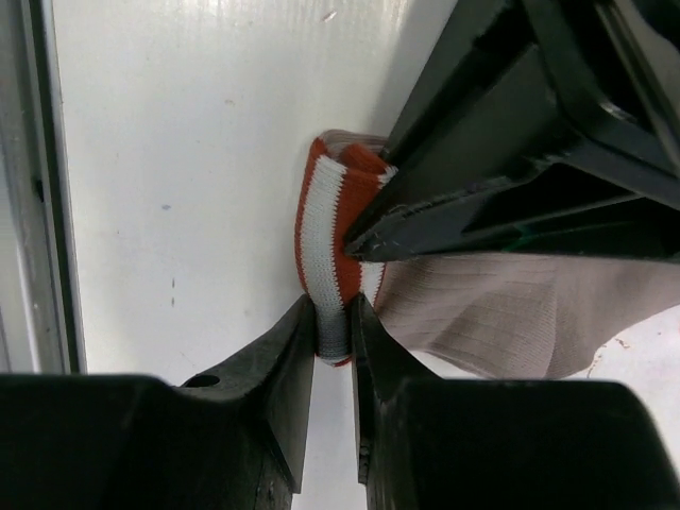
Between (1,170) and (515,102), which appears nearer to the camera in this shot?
(515,102)

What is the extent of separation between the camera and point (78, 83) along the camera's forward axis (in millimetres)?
124

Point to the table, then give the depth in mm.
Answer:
(181, 159), 136 mm

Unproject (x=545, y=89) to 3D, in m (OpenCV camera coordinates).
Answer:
(0.031, -0.025, 0.064)

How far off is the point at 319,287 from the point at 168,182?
0.201ft

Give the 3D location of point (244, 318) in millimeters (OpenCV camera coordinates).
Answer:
(-40, 25, 162)

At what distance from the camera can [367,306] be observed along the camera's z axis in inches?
5.19

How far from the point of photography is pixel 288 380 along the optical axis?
0.10 m

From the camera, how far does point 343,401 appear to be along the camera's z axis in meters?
0.18

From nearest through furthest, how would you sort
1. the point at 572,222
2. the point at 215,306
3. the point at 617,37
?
the point at 617,37, the point at 572,222, the point at 215,306

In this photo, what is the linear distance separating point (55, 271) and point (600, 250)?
0.17 meters

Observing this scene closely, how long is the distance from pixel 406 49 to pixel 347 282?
0.07 m

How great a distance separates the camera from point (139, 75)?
0.12 metres

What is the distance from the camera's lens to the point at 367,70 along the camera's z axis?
13.0 cm

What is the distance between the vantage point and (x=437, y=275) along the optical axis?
15.5 cm

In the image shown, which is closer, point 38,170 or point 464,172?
point 464,172

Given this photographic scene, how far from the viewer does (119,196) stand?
0.14 meters

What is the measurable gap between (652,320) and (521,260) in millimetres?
73
